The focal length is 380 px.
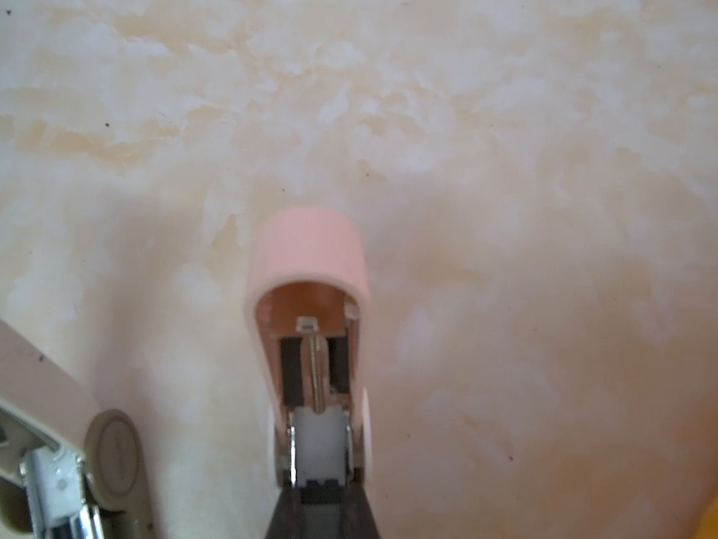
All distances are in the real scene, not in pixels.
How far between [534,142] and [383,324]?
0.084m

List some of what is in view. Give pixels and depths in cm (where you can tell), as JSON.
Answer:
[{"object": "small beige stapler", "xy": [15, 398], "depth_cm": 7.1}, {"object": "small pink stapler", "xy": [311, 283]}]

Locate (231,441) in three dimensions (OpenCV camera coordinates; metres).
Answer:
(-0.041, 0.052, 0.114)

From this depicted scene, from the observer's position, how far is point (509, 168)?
0.475ft

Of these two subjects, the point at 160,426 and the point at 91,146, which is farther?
the point at 91,146

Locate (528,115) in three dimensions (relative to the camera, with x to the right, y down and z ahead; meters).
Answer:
(0.061, -0.052, 0.151)

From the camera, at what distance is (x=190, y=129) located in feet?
0.456

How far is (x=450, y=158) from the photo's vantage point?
0.473 ft

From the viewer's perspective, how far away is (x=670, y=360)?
0.436 feet

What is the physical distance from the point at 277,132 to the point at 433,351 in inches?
3.65

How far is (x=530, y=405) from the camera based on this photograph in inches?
4.94

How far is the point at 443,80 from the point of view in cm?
15.2

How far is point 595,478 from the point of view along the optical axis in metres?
0.122

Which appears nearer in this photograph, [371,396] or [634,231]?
[371,396]

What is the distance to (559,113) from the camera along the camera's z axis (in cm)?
15.2

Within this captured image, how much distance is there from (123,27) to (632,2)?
0.201 meters

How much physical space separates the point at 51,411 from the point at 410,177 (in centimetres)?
12.6
